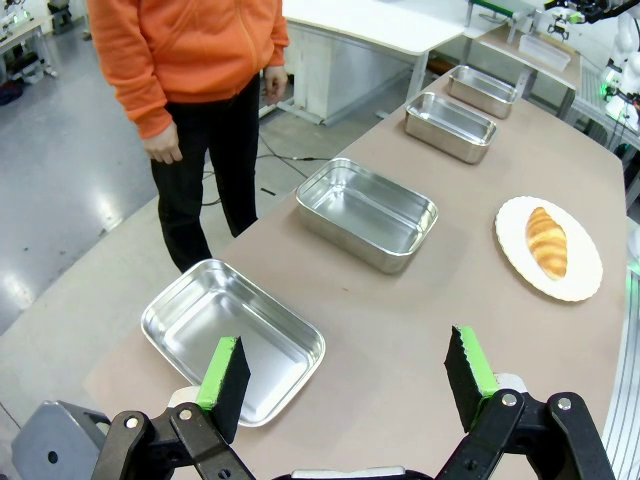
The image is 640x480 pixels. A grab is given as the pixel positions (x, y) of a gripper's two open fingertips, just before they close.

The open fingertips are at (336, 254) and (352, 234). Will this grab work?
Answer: Yes

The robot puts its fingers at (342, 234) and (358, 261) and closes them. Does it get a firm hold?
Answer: No

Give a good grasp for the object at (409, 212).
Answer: [[405, 239], [432, 257]]

